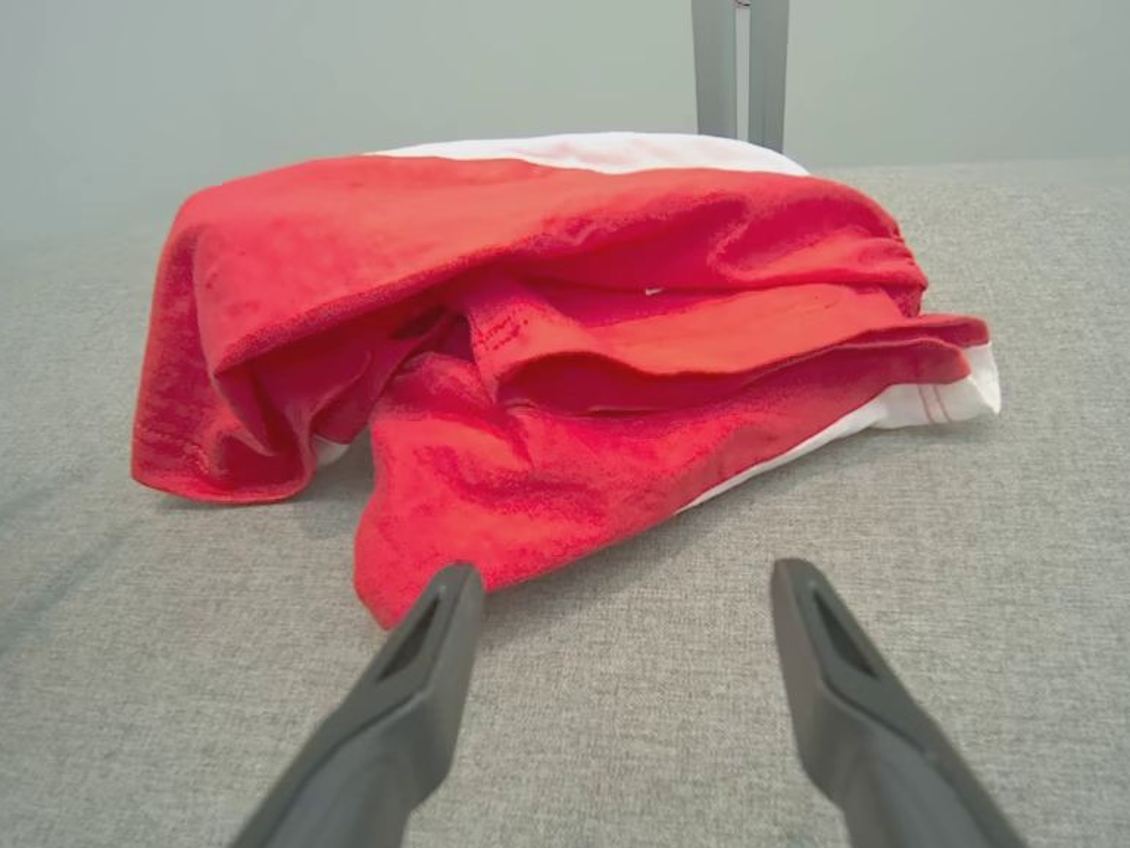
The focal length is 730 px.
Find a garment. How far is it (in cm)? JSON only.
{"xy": [540, 320], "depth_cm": 17.9}
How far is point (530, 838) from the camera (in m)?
0.162
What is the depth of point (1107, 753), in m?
0.157
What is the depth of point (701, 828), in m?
0.159
